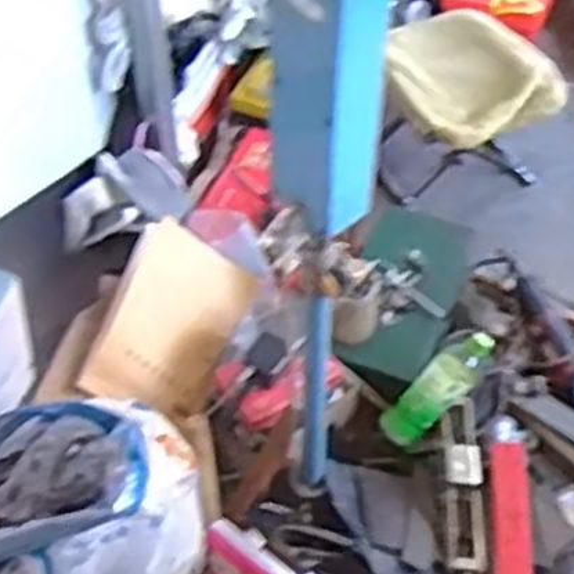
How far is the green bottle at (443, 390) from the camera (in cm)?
139.7
